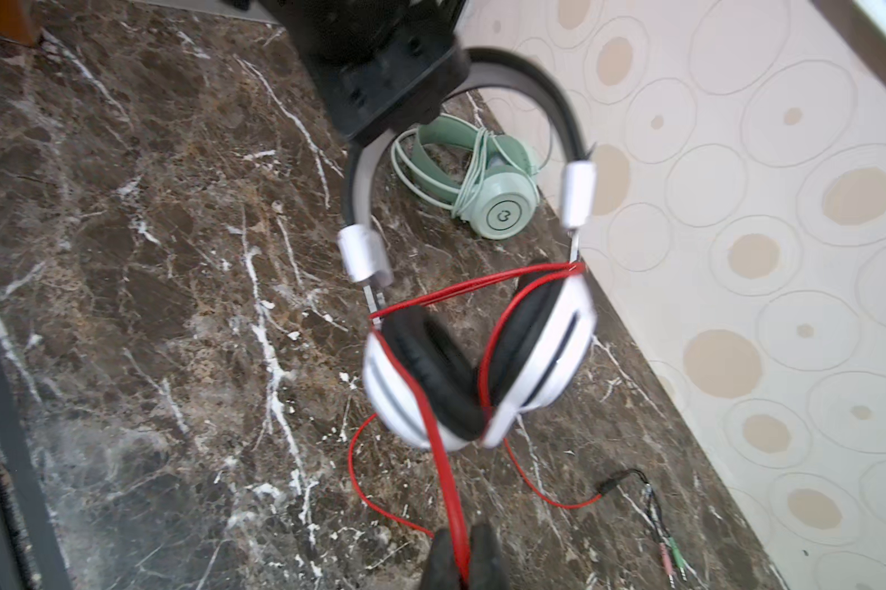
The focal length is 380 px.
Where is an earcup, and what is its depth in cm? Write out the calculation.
Pixel: (422, 345)
Opposite edges: (398, 310), (482, 432)
Size in pixels = sqrt((482 - 398)**2 + (432 - 310)**2) = 148 px
Real size ~ 8.6 cm
Distance = focal length * real size / size in pixels = 380 * 8.6 / 148 = 22.1 cm
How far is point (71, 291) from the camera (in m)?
0.307
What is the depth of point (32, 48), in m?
0.369
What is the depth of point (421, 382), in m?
0.210
